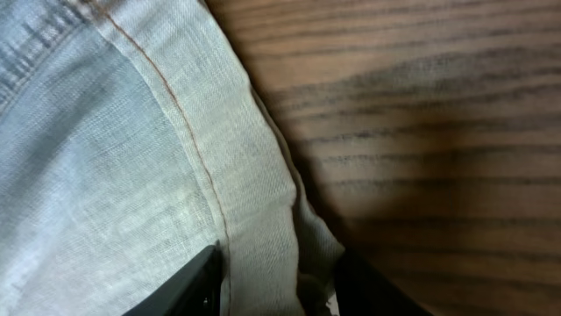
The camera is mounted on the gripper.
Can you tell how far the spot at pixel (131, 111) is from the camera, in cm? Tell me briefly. 11.3 centimeters from the camera.
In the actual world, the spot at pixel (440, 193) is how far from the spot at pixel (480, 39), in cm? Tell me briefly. Around 4.6 centimeters, point to point.
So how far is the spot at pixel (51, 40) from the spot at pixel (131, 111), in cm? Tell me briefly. 5.0 centimeters
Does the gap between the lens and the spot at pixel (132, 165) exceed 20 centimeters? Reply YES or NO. NO
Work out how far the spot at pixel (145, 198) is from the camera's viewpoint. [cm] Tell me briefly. 11.5 centimeters.
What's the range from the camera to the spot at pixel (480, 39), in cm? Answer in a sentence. I'd estimate 7.9 centimeters.
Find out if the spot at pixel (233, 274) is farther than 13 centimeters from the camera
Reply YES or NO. NO
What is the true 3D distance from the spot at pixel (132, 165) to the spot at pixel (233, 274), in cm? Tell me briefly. Looks like 6.0 centimeters.
